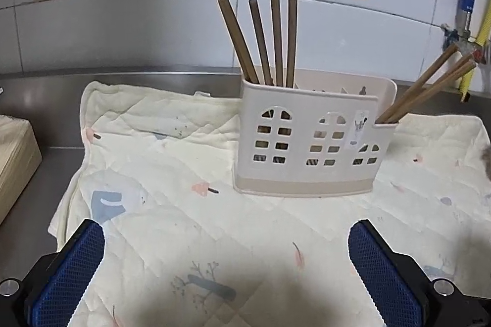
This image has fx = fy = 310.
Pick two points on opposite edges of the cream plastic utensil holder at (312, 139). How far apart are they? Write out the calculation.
Actual span ≈ 15.3 cm
Edge pixels: (310, 196), (323, 72)
Span in pixels = √((323 − 310)² + (196 − 72)²) = 125 px
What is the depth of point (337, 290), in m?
0.252
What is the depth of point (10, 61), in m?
0.380
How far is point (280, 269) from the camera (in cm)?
27.5
